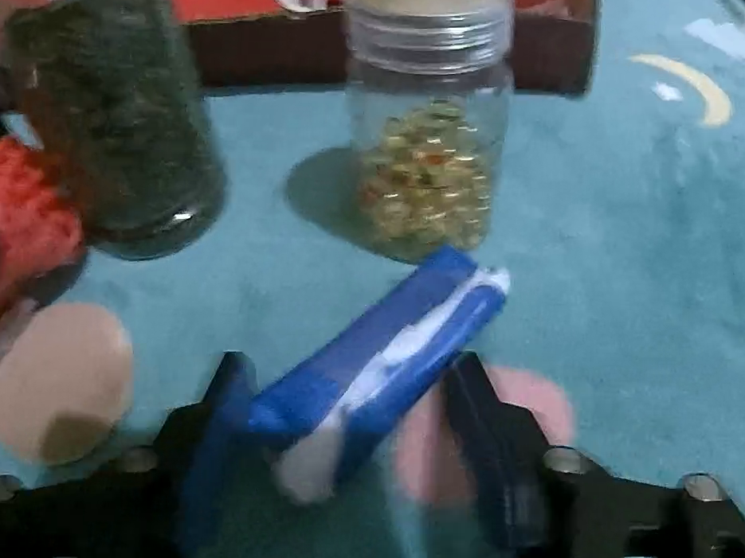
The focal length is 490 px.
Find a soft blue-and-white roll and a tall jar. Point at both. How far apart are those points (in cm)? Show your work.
Soft blue-and-white roll: at (326, 415), depth: about 10.2 cm
Tall jar: at (428, 31), depth: about 9.4 cm
Offset across the image: about 8.4 cm
Depth offset = 10.2 - 9.4 = 0.8 cm
Distance = sqrt(offset across the image^2 + depth offset^2) = sqrt(8.4^2 + 0.8^2) = 8.4 cm
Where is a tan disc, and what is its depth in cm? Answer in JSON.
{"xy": [60, 391], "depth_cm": 11.7}
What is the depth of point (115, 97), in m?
0.12
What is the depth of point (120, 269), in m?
0.16
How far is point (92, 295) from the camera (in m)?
0.15
